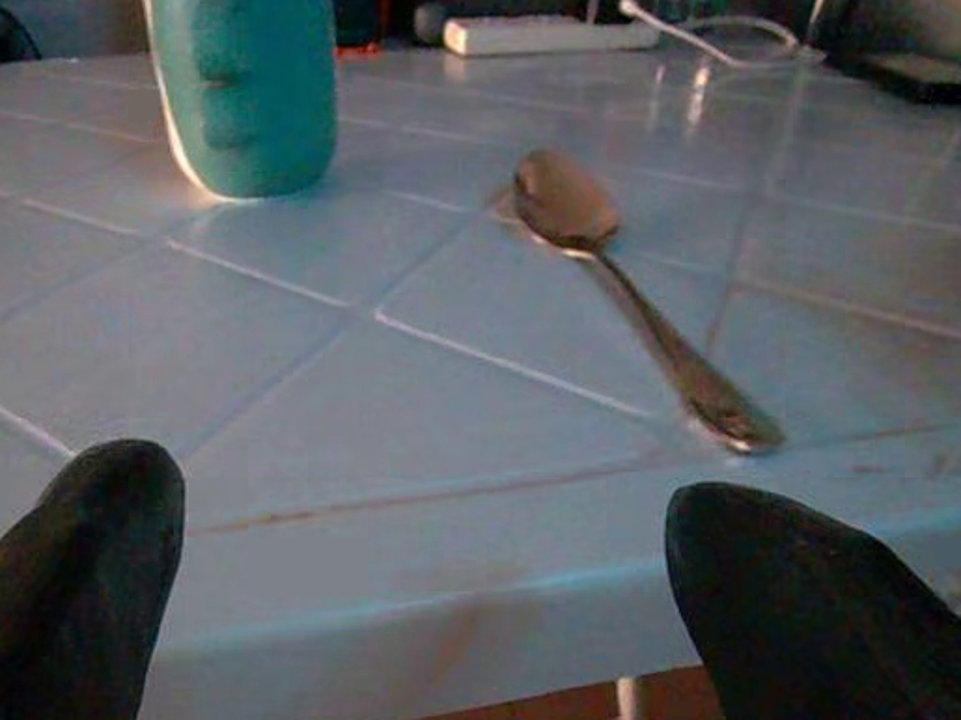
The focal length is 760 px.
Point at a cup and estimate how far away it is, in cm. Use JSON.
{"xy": [245, 66], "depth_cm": 29.6}
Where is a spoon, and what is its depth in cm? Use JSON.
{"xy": [564, 206], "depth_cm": 29.8}
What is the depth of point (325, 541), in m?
0.169
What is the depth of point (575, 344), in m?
0.237
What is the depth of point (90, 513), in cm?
7.8
